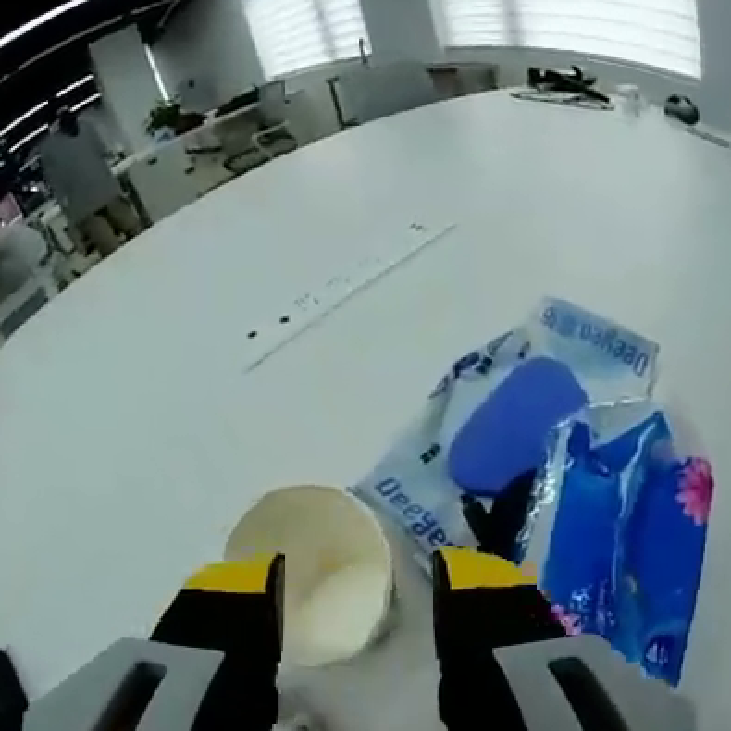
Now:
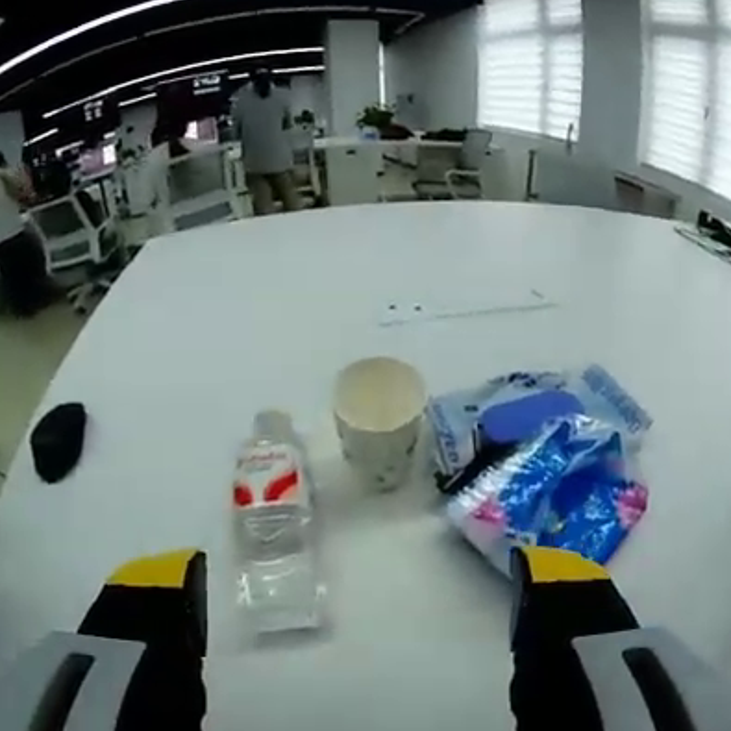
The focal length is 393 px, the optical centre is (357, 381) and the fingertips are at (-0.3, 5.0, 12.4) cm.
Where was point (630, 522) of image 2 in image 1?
[703, 513]
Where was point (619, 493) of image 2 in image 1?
[679, 482]
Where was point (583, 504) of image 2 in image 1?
[648, 527]
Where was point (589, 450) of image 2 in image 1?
[635, 458]
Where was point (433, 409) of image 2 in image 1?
[388, 492]
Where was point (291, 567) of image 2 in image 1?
out of view
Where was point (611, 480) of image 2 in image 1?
[666, 472]
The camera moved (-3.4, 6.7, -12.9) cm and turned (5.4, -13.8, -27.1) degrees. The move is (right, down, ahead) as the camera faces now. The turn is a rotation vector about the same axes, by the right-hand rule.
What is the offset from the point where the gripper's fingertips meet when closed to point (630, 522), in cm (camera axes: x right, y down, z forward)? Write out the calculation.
Match in image 1: (703, 513)
Lens distortion: too large to triangulate
Depth by eye ≈ 22.0 cm
Right of the camera ≈ 19.7 cm
Down from the camera ≈ 10.2 cm
From the fingertips = (right, down, depth) − fingertips = (19.7, 10.2, 22.0) − (-0.3, 5.0, 12.4) = (20.0, 5.2, 9.6) cm
Would closing now pinch that exact spot? no
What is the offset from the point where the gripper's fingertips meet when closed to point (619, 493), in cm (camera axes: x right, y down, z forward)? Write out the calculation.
Match in image 1: (679, 482)
Lens distortion: too large to triangulate
Depth by eye ≈ 23.7 cm
Right of the camera ≈ 19.5 cm
Down from the camera ≈ 8.3 cm
From the fingertips = (right, down, depth) − fingertips = (19.5, 8.3, 23.7) − (-0.3, 5.0, 12.4) = (19.8, 3.3, 11.3) cm
Would closing now pinch that exact spot? no
